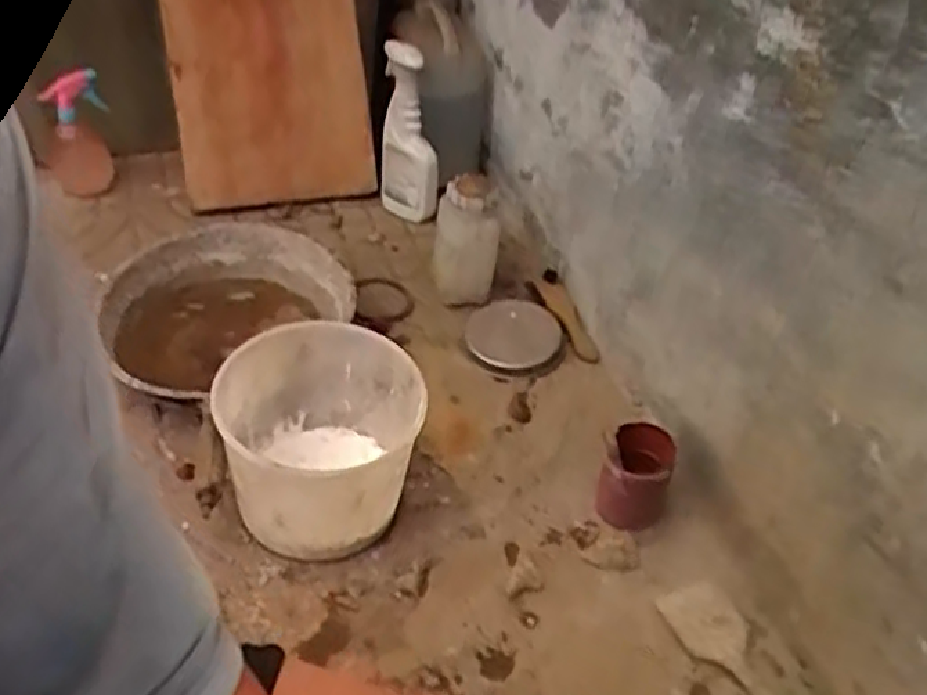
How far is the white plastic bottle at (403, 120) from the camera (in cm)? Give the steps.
Edges: (410, 44), (409, 221)
Actual size ≈ 27.9 cm
Size in the image = √((410 − 409)² + (221 − 44)²) = 177 px
Focal length ≈ 920 px
Distance from the camera = focal length × actual size ÷ size in the image = 920 × 27.9 ÷ 177 = 145.0 cm
